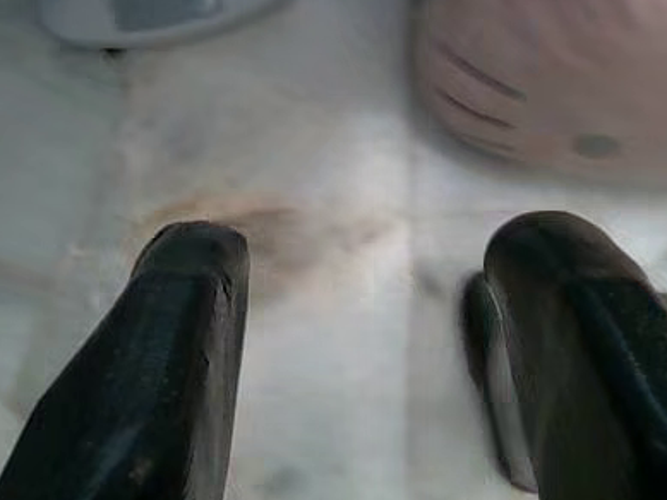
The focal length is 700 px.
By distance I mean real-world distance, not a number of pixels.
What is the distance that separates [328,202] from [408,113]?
0.109 metres

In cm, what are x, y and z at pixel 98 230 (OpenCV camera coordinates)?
(-21.9, -2.0, 64.1)

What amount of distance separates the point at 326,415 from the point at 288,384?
0.142 feet

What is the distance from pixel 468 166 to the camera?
625mm

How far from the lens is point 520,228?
0.099 metres

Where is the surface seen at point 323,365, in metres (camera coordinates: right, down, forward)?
(-0.009, 0.102, 0.629)

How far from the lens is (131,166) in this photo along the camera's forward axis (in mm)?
639

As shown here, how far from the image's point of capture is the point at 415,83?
62.3 cm

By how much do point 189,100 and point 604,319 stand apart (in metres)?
0.603

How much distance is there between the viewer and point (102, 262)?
640 millimetres

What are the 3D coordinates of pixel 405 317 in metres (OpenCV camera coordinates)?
(0.065, 0.059, 0.628)

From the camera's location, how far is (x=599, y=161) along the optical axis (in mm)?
518

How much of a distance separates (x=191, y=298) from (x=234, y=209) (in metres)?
0.568

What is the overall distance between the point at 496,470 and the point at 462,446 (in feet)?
0.121

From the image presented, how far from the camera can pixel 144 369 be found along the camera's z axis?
0.062 m

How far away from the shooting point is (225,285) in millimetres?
81

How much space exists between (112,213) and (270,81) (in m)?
0.191

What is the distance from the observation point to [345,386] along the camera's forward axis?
628 mm
